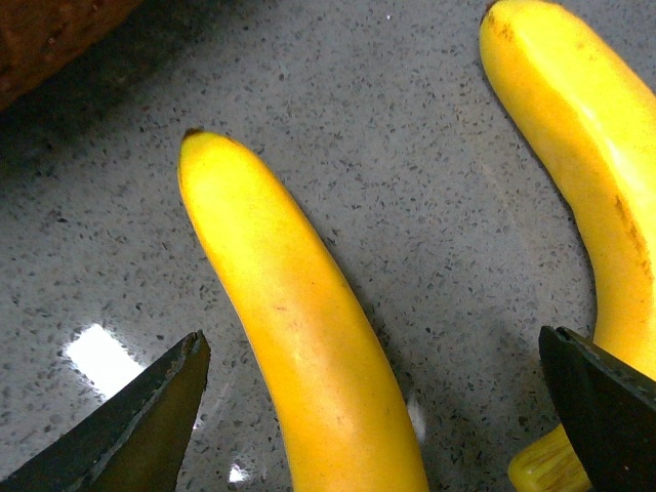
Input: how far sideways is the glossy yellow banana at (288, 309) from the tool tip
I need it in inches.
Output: left: 0.7 inches
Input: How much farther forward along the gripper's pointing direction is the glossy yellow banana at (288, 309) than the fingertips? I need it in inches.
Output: 0.4 inches
